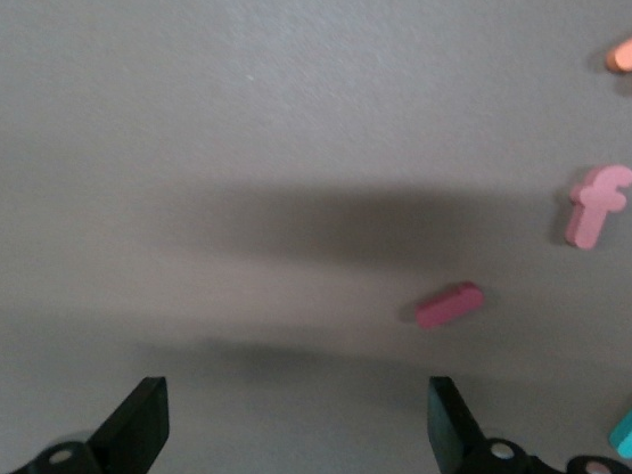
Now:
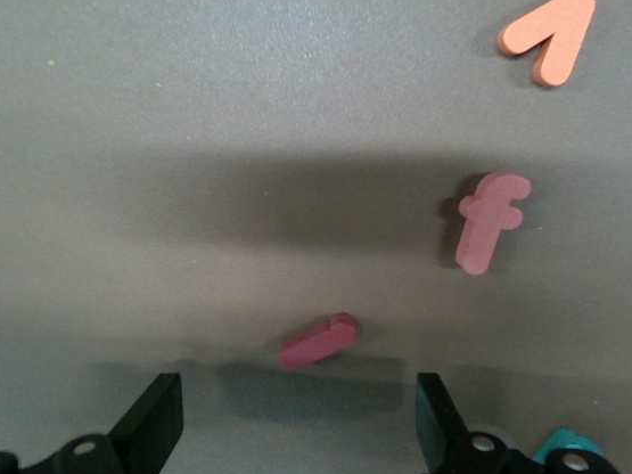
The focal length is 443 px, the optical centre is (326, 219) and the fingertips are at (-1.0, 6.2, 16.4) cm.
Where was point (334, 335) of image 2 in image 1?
[463, 299]
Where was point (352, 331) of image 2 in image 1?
[479, 295]
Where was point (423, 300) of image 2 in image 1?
[537, 271]
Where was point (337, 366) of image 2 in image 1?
[469, 324]
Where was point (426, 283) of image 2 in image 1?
[541, 256]
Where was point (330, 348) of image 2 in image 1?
[462, 309]
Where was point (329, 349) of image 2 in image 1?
[461, 310]
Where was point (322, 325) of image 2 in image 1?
[452, 291]
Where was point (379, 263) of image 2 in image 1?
[502, 239]
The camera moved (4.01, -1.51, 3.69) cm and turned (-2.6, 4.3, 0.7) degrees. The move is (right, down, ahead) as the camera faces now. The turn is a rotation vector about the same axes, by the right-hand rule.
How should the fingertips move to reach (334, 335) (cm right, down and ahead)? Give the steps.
In image 1: (463, 299)
Lens distortion: small
With the camera's turn undone = (463, 299) rotated by (2.6, -4.3, -0.7) degrees = (427, 276)
Parallax in x = 427 − 334 = 93 px
Pixels from centre = 427 − 326 = 101 px
Depth = (focal length × move right − pixels from centre × move ahead) / parallax = (443 × 4.01 − 101 × 3.69) / 93 = (1776.43 − 372.69) / 93 = 1403.74 / 93 = 15.1 cm
Right of the camera = (x − centre x) × depth / focal length = (334 − 326) × 15.1 / 443 = 0.3 cm
Down from the camera = (y − centre y) × depth / focal length = (335 − 219) × 15.1 / 443 = 4.0 cm
From the fingertips = (right, down, depth) − fingertips = (0.3, 4.0, 15.1) − (-1.0, 6.2, 16.4) = (1.3, -2.2, -1.3) cm
Between the fingers? no
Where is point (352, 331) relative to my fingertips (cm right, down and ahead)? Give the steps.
In image 1: (479, 295)
Lens distortion: small
With the camera's turn undone = (479, 295) rotated by (2.6, -4.3, -0.7) degrees = (443, 271)
Parallax in x = 443 − 352 = 91 px
Pixels from centre = 443 − 326 = 117 px
Depth = (focal length × move right − pixels from centre × move ahead) / parallax = (443 × 4.01 − 117 × 3.69) / 91 = (1776.43 − 431.73) / 91 = 1344.7 / 91 = 14.8 cm
Right of the camera = (x − centre x) × depth / focal length = (352 − 326) × 14.8 / 443 = 0.9 cm
Down from the camera = (y − centre y) × depth / focal length = (331 − 219) × 14.8 / 443 = 3.7 cm
From the fingertips = (right, down, depth) − fingertips = (0.9, 3.7, 14.8) − (-1.0, 6.2, 16.4) = (1.9, -2.5, -1.6) cm
Between the fingers? no
